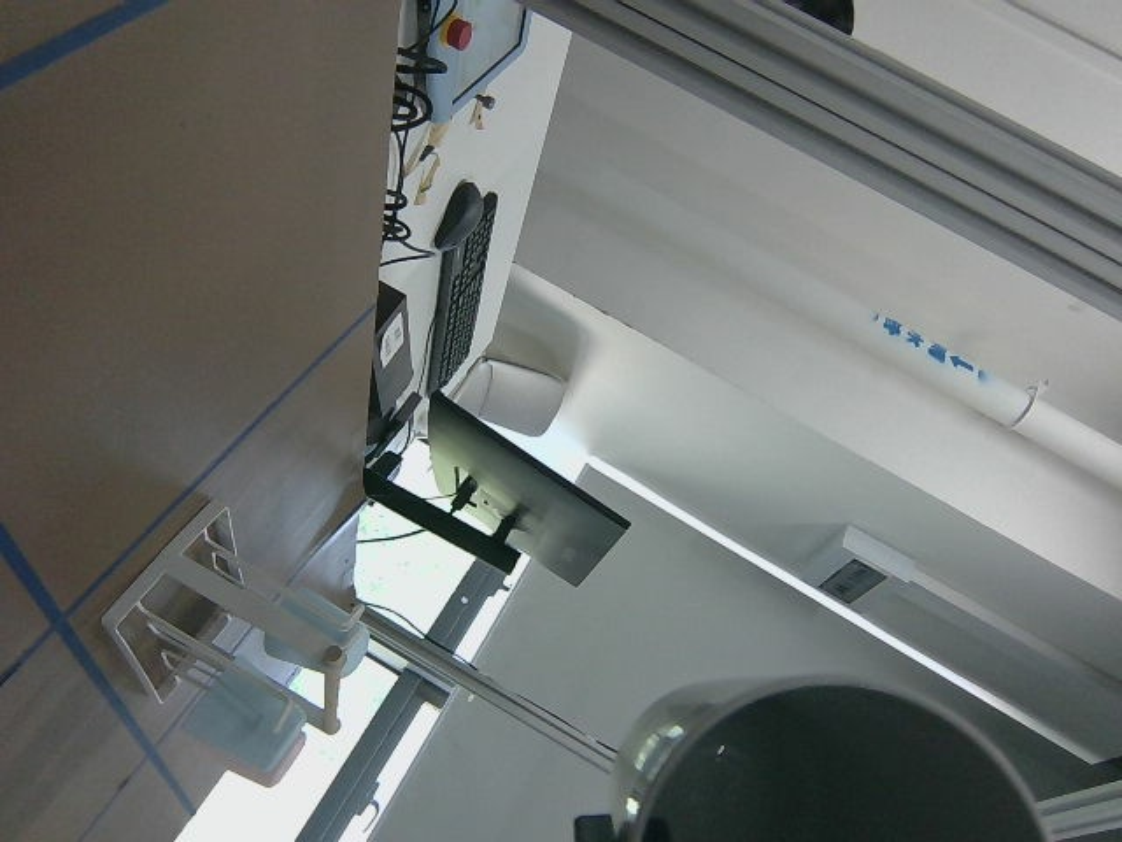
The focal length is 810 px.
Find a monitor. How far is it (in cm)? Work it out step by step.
Pixel: (516, 495)
Endpoints: (428, 436), (601, 555)
Size in the image = sqrt((601 - 428)**2 + (555 - 436)**2) = 210 px
Actual size ~ 31.2 cm
Depth = focal length * actual size / size in the image = 810 * 31.2 / 210 = 120.3 cm
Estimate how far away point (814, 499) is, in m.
2.607
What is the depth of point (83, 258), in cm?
42.2
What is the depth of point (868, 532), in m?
2.603
